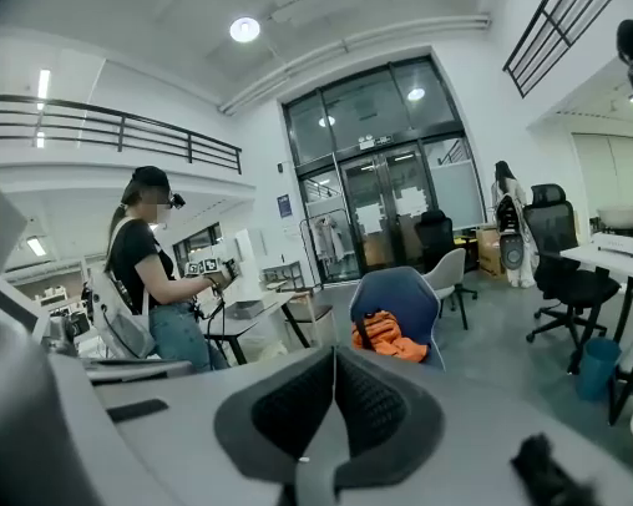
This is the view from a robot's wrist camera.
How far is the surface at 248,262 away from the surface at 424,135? 4.36 m
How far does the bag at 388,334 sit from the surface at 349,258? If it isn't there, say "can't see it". 3.09 m
